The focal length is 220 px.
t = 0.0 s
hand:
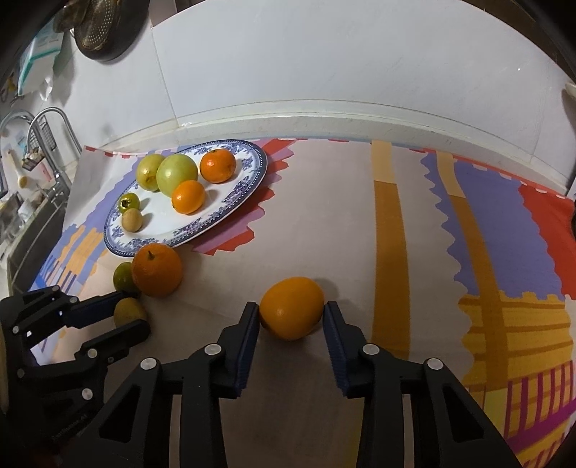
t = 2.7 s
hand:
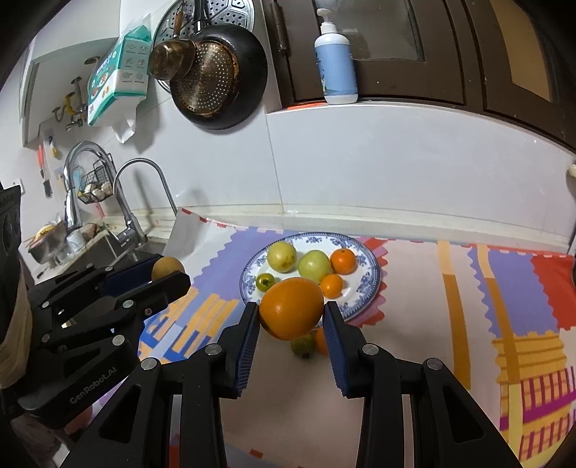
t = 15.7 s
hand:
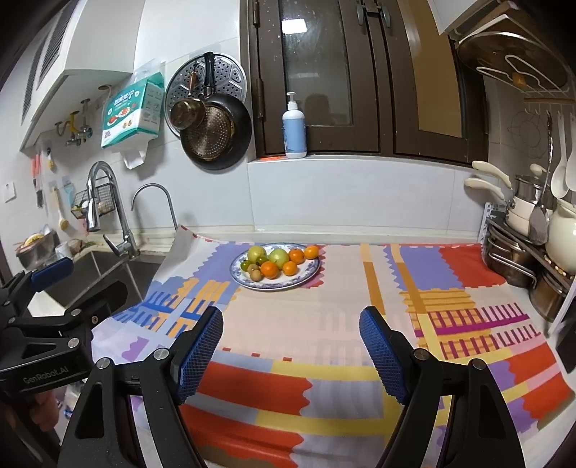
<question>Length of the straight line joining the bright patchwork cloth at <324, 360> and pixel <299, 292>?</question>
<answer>In the real scene, the bright patchwork cloth at <324, 360> and pixel <299, 292> are separated by 17.4 centimetres, point to point.</answer>
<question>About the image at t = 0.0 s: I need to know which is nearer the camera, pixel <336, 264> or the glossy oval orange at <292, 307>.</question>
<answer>Looking at pixel <336, 264> and the glossy oval orange at <292, 307>, what sits nearer the lens is the glossy oval orange at <292, 307>.</answer>
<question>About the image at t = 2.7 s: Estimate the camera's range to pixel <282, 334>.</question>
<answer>In camera coordinates, pixel <282, 334> has a depth of 10.9 centimetres.</answer>
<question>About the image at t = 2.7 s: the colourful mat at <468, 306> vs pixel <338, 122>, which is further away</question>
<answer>Between the colourful mat at <468, 306> and pixel <338, 122>, the more distant from the lens is pixel <338, 122>.</answer>
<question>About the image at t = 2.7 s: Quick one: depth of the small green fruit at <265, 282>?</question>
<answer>From where the picture was taken, the small green fruit at <265, 282> is about 32.0 centimetres away.</answer>
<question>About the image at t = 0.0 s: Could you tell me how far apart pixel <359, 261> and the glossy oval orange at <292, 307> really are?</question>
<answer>The glossy oval orange at <292, 307> lies at a distance from pixel <359, 261> of about 6.9 centimetres.</answer>
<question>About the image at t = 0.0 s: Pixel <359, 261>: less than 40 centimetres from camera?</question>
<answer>Yes</answer>
